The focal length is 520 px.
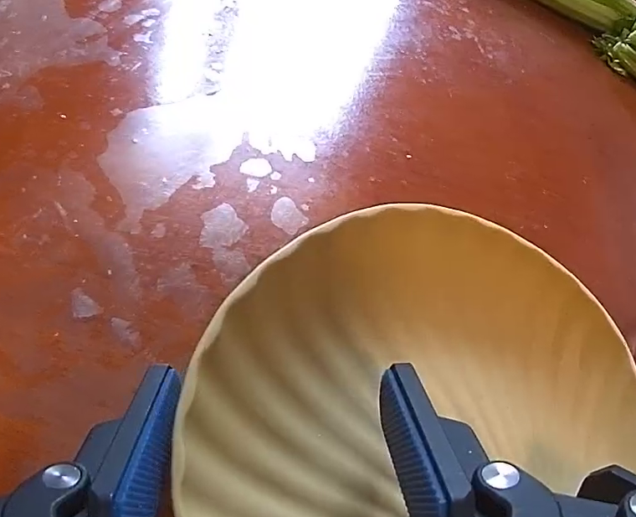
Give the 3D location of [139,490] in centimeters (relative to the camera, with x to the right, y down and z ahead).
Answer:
(-3.1, 4.2, 8.2)

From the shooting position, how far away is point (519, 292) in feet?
0.539

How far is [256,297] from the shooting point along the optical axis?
124 mm

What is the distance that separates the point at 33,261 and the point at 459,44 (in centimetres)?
26.8

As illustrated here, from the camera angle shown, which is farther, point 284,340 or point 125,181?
point 125,181

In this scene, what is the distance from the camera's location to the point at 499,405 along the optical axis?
156 mm

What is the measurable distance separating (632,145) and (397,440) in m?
0.308

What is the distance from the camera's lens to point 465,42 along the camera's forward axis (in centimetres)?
29.7

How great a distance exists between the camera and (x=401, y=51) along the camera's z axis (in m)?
0.262

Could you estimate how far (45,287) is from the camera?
0.438 ft

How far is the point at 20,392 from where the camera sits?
11.6cm

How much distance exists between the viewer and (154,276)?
5.79 inches

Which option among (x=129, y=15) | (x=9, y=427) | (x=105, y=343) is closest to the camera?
(x=9, y=427)

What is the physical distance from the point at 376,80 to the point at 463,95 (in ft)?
0.174

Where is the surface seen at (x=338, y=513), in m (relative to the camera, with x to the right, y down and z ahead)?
(0.006, 0.066, 0.121)

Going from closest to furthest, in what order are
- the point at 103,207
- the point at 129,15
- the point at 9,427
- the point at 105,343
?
1. the point at 9,427
2. the point at 105,343
3. the point at 103,207
4. the point at 129,15

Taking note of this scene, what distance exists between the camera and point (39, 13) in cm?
19.6

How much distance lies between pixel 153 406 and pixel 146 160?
9.9cm

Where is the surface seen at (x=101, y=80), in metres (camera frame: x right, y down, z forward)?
(-0.086, -0.071, 0.184)

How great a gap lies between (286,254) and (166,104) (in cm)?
9.5

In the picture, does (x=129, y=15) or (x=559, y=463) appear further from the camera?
(x=129, y=15)

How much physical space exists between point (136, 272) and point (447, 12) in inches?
11.01

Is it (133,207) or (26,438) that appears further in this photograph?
(133,207)
